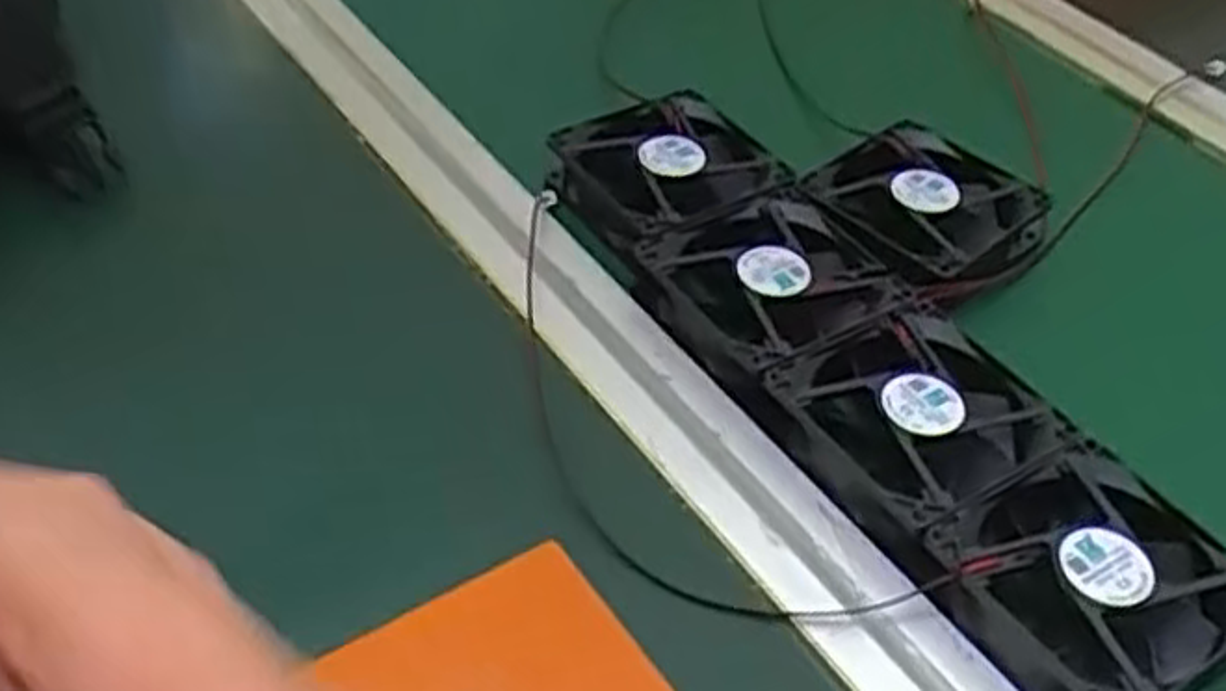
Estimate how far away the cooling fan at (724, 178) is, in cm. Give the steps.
Endpoints: (561, 200), (748, 134)
Physical size ~ 8.6 cm
Size in the image = sqrt((748 - 561)**2 + (200 - 134)**2) = 198 px
Focal length ~ 1210 px
Depth = focal length * physical size / size in the image = 1210 * 8.6 / 198 = 52.6 cm
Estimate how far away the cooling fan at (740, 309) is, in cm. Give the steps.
Endpoints: (665, 325), (858, 244)
Physical size ~ 8.2 cm
Size in the image = sqrt((858 - 665)**2 + (325 - 244)**2) = 209 px
Depth = focal length * physical size / size in the image = 1210 * 8.2 / 209 = 47.5 cm
